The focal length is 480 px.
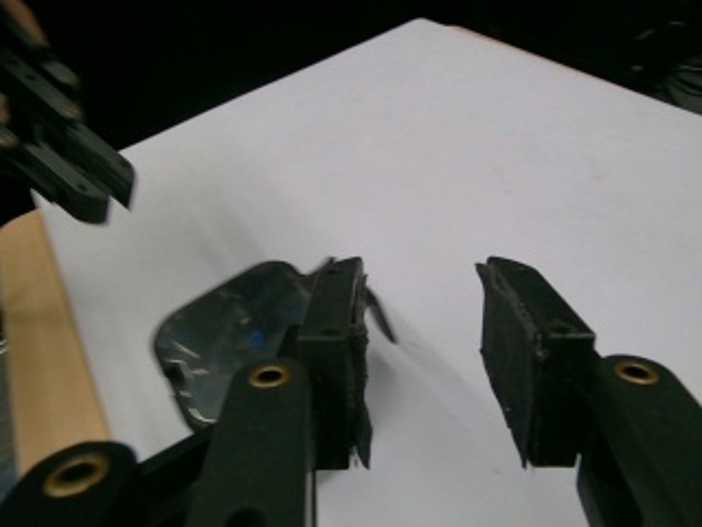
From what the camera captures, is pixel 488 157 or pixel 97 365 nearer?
pixel 97 365

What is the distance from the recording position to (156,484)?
64 mm

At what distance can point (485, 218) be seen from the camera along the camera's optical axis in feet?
1.156

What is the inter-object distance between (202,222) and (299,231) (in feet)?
0.293

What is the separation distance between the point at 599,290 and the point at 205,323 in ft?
0.772

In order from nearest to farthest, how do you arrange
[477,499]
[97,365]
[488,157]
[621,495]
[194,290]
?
[621,495] < [477,499] < [97,365] < [194,290] < [488,157]

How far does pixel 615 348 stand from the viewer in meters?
0.264

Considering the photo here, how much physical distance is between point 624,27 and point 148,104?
1.325 meters

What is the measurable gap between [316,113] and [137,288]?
249 millimetres

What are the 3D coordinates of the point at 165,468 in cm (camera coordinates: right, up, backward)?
(-2.4, -2.7, -6.4)

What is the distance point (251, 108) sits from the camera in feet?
1.729

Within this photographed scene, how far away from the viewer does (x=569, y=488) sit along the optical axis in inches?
8.75

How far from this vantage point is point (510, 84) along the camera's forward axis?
47.5 centimetres

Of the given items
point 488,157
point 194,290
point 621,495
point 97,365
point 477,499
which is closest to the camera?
point 621,495

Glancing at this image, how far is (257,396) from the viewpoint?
0.220 feet

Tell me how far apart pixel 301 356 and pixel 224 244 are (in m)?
0.327

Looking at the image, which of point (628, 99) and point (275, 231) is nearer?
point (275, 231)

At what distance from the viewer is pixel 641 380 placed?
0.064 meters

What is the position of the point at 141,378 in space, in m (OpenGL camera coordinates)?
(-0.134, -0.074, -0.316)

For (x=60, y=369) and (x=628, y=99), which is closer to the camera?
(x=60, y=369)

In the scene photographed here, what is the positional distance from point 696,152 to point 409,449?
326mm

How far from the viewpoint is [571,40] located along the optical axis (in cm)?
139.1

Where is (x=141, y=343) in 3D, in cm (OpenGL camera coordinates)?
(-14.2, -5.5, -33.5)
